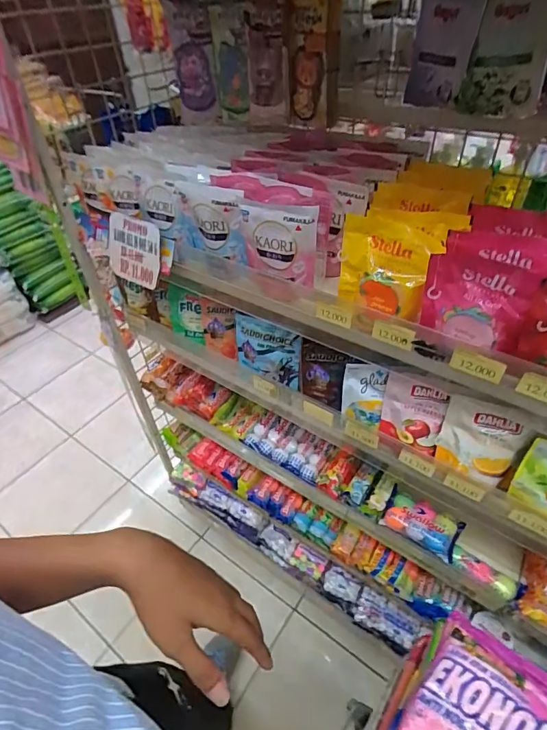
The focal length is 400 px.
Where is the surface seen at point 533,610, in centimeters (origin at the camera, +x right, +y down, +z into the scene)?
(42.7, 40.3, 66.1)

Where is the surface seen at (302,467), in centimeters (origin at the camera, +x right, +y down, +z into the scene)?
(6.4, 22.3, 87.7)

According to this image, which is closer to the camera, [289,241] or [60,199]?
[289,241]

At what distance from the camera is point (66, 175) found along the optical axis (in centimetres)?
76.2

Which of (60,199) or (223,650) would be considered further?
(223,650)

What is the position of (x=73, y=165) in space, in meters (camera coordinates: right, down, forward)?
(-0.369, -0.367, 0.741)

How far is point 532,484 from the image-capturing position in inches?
20.06

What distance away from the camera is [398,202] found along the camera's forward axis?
54.8 cm

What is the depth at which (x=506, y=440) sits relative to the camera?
53.0 centimetres

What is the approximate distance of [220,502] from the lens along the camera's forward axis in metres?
1.296

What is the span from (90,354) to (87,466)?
852 millimetres

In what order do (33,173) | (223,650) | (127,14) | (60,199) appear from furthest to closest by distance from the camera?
(223,650)
(127,14)
(60,199)
(33,173)

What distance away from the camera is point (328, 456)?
35.45 inches

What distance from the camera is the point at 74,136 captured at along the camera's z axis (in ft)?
2.533

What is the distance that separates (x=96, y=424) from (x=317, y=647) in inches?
56.15

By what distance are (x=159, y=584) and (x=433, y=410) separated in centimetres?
41.8

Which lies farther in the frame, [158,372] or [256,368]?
[158,372]

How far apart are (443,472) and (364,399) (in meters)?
0.152

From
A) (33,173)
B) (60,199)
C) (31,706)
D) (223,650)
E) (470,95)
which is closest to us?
(31,706)

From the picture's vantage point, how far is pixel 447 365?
466 mm

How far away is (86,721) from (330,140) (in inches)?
31.39

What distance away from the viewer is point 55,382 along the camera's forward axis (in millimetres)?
2338

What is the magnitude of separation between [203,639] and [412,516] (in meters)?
0.971
